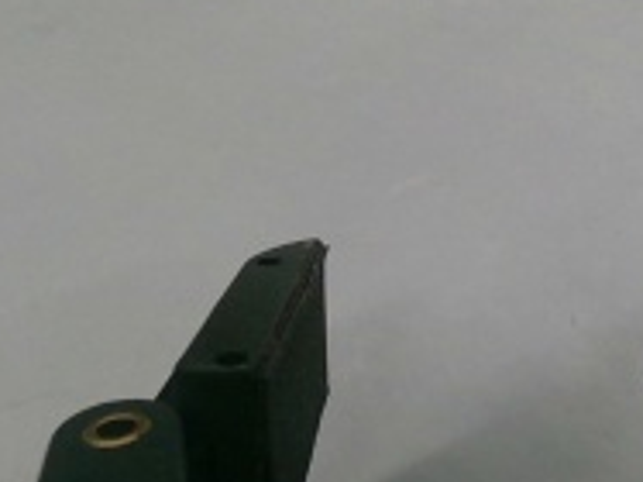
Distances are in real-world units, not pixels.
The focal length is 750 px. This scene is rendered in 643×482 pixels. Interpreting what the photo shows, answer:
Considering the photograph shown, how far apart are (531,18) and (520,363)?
10.8 cm

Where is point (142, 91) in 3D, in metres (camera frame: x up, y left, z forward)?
(0.039, 0.046, 0.204)

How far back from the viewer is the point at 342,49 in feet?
0.661

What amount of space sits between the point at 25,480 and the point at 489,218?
0.324 ft

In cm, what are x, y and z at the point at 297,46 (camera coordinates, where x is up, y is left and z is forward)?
(5.3, 0.6, 20.6)

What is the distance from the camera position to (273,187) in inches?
6.74

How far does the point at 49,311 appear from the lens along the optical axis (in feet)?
0.520

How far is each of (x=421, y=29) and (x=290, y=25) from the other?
37 mm

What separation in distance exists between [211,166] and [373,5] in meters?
0.073

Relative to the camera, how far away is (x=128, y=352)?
148 millimetres

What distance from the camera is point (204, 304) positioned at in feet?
0.499

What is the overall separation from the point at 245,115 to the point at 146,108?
0.027 meters

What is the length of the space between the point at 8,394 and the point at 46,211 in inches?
1.88

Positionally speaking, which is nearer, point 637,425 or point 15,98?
point 637,425

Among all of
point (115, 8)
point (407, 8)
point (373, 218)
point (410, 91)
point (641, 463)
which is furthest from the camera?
point (115, 8)

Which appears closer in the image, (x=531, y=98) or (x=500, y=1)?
(x=531, y=98)

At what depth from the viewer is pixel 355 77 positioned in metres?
0.193

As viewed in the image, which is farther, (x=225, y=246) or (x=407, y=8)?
(x=407, y=8)

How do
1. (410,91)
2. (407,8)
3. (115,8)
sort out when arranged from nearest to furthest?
(410,91) < (407,8) < (115,8)

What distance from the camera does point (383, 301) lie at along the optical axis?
0.144 m

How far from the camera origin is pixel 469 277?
14.5 cm

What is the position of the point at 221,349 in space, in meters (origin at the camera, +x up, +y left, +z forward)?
(-0.011, 0.010, 0.076)

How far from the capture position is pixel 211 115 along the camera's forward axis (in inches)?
7.55
